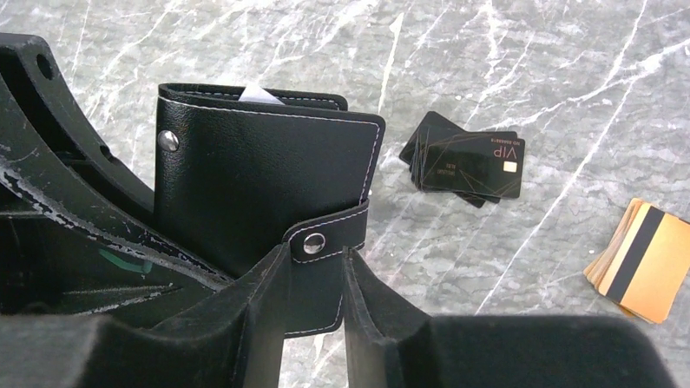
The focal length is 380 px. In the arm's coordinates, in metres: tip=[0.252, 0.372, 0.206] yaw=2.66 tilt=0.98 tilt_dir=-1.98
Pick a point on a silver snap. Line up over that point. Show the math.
Silver snap: at (315, 240)
Going straight down, the gripper lands at: (314, 253)
Error right in the image ≈ 0.000 m
Error up in the image ≈ 0.006 m
Image right, in the arm's axes = (cos(yaw), sin(yaw)) = (cos(2.66), sin(2.66)) = (-0.886, 0.463)
Image up, in the arm's axes = (-sin(yaw), cos(yaw)) = (-0.463, -0.886)
Move = error right · image right + error up · image up = 0.000 · (-0.886, 0.463) + 0.006 · (-0.463, -0.886) = (-0.003, -0.005) m
New position = tip + move = (0.252, 0.372) + (-0.003, -0.005) = (0.249, 0.367) m
Length of the move = √((-0.003)² + (-0.005)²) = 0.006 m
Already lined up (within 0.02 m)? 0.006 < 0.02, so yes
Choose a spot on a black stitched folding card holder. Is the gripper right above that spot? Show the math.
Black stitched folding card holder: at (266, 165)
Going straight down, the gripper lands at: (314, 253)
Error right in the image ≈ -0.013 m
Error up in the image ≈ 0.031 m
Image right, in the arm's axes = (cos(yaw), sin(yaw)) = (cos(2.66), sin(2.66)) = (-0.886, 0.463)
Image up, in the arm's axes = (-sin(yaw), cos(yaw)) = (-0.463, -0.886)
Move = error right · image right + error up · image up = -0.013 · (-0.886, 0.463) + 0.031 · (-0.463, -0.886) = (-0.003, -0.033) m
New position = tip + move = (0.252, 0.372) + (-0.003, -0.033) = (0.249, 0.339) m
Length of the move = √((-0.003)² + (-0.033)²) = 0.033 m
Lined up (within 0.02 m)? 0.033 ≥ 0.02, so no
